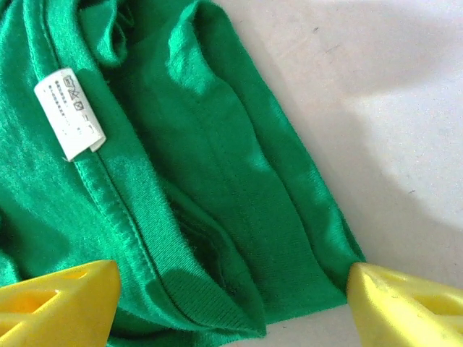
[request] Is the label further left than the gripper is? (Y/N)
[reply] Y
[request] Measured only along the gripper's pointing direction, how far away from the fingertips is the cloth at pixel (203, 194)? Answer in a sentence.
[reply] Along the tool axis, the cloth sits beyond the tool tip by 23 mm.
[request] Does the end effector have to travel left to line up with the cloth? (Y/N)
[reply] Y
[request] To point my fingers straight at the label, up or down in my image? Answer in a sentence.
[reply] For pointing at the label, the required shift in the wrist image is up.
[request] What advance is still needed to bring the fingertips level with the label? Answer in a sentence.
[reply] Ignoring sideways offset, the label is ahead of the fingertips along the gripper's axis by 34 mm.
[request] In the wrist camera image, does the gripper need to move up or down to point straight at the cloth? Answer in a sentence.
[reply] For the jaws to point directly at the cloth, the camera frame direction is up.
